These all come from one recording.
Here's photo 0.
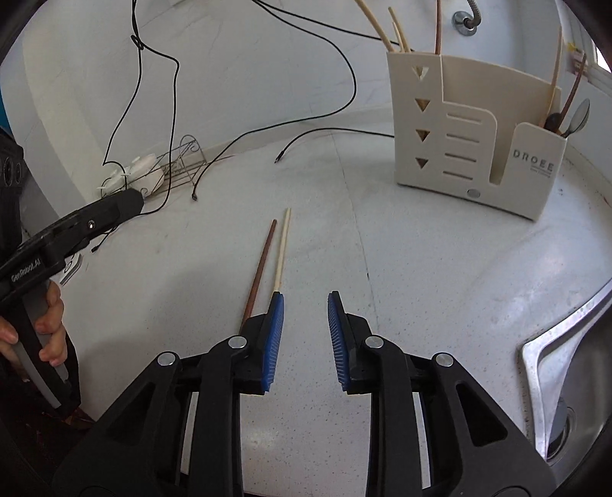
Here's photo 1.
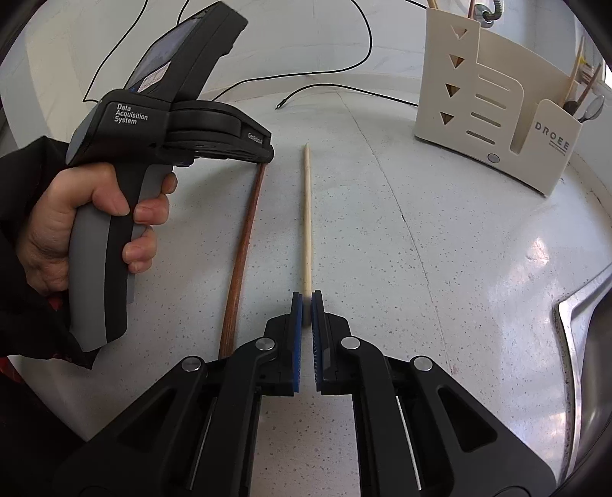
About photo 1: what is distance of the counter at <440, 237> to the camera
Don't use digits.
Six inches
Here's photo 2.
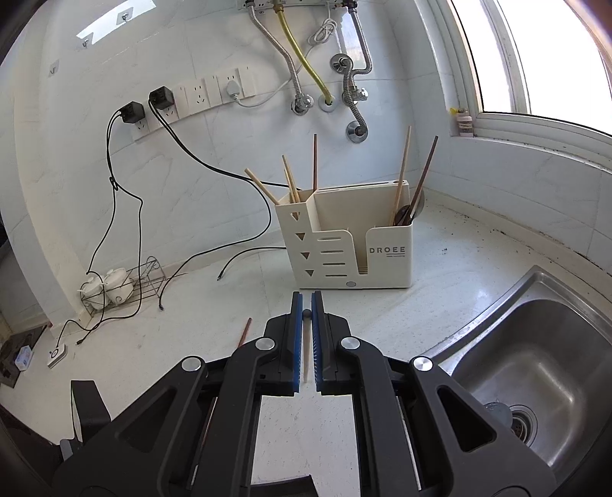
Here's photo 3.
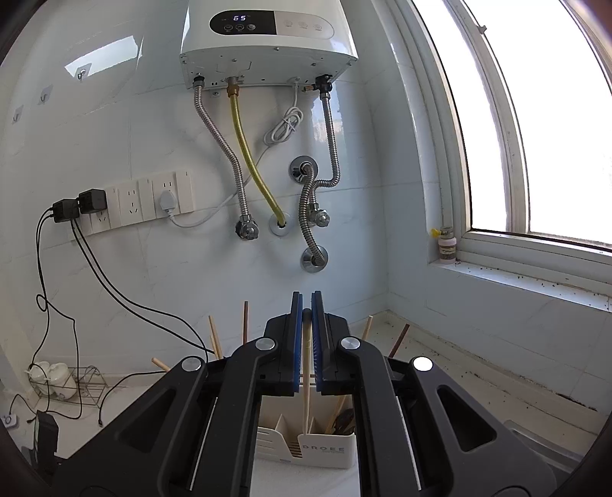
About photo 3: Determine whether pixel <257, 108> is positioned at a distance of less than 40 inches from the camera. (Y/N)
Y
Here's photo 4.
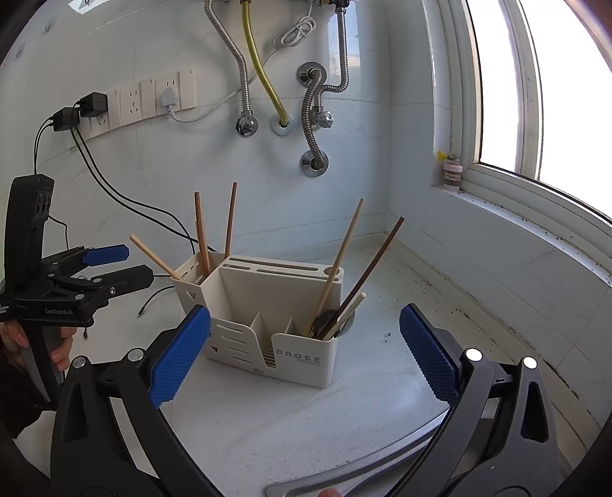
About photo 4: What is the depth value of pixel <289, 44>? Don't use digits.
Thirteen inches
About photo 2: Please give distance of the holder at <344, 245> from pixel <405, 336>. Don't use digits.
Seven inches
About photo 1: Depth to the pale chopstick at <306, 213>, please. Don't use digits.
Seven inches
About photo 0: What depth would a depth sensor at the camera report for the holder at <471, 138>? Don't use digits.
Seven inches
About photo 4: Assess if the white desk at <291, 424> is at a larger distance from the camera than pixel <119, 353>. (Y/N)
N
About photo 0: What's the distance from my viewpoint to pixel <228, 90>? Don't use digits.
Sixteen inches
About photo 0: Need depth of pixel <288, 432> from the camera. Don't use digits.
Five inches
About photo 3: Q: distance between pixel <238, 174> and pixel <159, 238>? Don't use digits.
Eight inches
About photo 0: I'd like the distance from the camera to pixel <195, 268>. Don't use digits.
Eleven inches
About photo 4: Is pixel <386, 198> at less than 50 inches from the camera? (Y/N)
Y
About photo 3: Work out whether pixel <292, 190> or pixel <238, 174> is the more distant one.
Pixel <292, 190>
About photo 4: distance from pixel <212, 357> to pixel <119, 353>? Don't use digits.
Eight inches
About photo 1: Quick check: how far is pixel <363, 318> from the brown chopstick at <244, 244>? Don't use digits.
Four inches
